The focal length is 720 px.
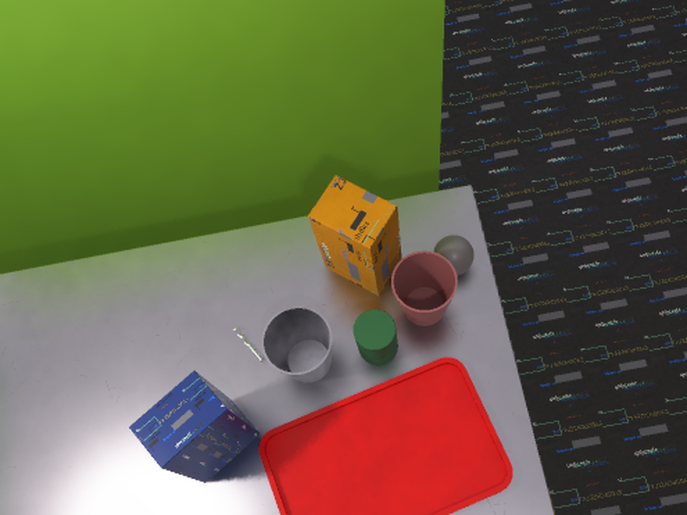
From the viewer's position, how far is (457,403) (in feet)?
3.104

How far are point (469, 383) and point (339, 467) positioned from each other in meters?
0.203

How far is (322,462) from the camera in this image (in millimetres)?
935

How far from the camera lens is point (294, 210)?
1.598 meters

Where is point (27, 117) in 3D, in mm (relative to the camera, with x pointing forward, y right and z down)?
(1174, -504, -222)

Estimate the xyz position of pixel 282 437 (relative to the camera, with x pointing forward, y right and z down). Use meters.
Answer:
(0.954, -0.081, 0.241)

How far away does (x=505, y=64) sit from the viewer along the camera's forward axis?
212.0 cm

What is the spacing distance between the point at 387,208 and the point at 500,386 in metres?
0.287

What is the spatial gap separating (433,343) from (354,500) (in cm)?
23.4

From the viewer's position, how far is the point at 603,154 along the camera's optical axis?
1.972 meters

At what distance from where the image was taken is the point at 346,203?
89.1cm

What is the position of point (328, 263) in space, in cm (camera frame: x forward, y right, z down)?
(101.9, -2.1, 0.9)

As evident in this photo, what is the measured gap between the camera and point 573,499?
163.7 centimetres

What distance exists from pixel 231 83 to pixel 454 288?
0.523m

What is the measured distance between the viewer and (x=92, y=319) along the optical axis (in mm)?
1054

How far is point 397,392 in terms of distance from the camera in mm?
961
